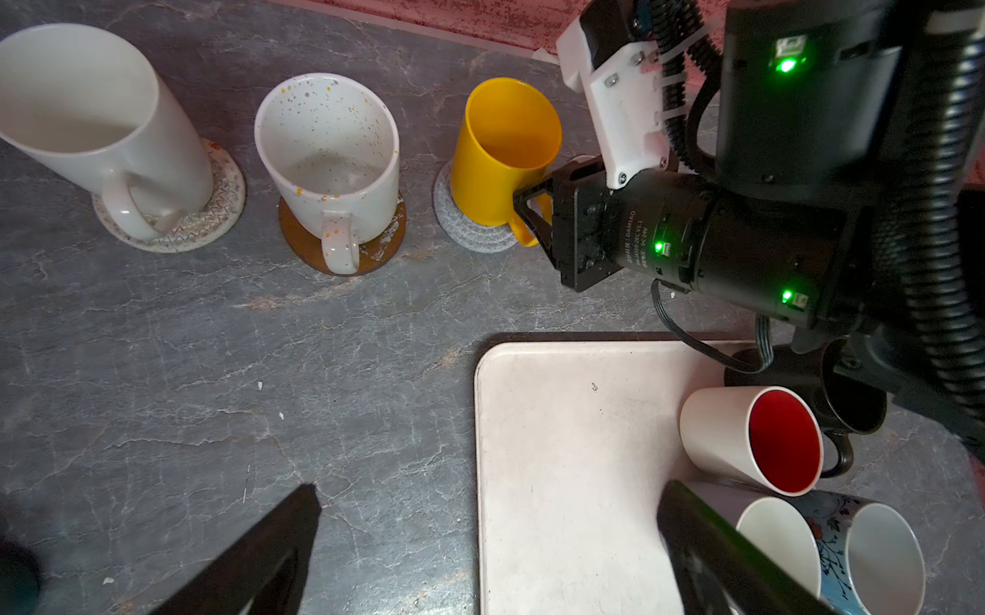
- Suppose the camera were aimed squarely at the speckled white cup at pixel [328, 149]. Which way, left or right, should it pan to center the plain white cup at pixel [80, 107]?
- left
- Imagine arms parked at each side of the frame. Which arm, left or right, would need to stretch more to reach the plain white cup at pixel [80, 107]?
- right
- Suppose a robot must pull the beige woven coaster at pixel [213, 213], not push it, so it lines up with the image centre. Which side of the beige woven coaster at pixel [213, 213] should the gripper hold, left or right?
- right
